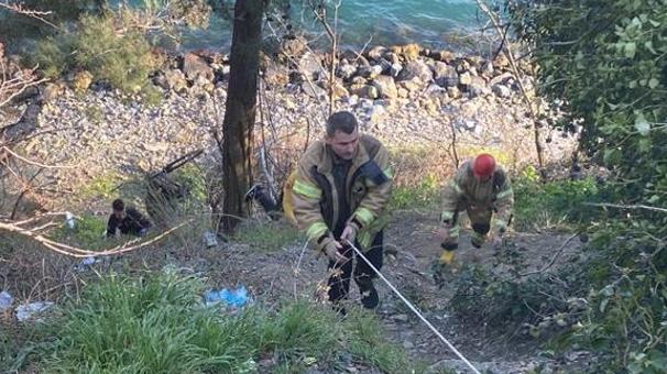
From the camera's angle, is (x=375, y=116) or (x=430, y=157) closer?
(x=430, y=157)

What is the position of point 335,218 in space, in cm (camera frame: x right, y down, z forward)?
(1, 21, 624)

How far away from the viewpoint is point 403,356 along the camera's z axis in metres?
5.18

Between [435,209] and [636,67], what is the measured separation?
21.6 feet

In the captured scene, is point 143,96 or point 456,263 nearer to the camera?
point 456,263

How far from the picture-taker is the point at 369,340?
17.0 feet

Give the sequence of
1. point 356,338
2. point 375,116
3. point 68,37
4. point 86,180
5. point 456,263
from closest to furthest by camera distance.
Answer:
point 356,338, point 456,263, point 68,37, point 86,180, point 375,116

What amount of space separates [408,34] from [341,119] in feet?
59.3

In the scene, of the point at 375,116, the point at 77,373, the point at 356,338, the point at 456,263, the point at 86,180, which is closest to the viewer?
the point at 77,373

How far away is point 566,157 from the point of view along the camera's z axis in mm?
13837

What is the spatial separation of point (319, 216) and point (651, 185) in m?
2.24

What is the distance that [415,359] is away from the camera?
19.1 ft

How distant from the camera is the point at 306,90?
1998cm

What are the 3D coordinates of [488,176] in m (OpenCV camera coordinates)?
(1.26, -0.09, 7.51)

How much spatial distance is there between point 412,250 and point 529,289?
3.34m

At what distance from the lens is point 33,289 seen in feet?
17.3

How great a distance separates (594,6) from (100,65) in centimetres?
1293

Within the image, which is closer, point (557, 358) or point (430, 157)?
point (557, 358)

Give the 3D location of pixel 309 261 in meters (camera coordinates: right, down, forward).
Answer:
(-0.21, 0.66, 8.16)

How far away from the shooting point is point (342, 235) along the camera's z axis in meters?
6.05

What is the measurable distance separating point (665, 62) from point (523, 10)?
168 cm

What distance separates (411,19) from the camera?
24218 mm

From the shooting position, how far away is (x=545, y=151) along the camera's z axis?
15201 millimetres
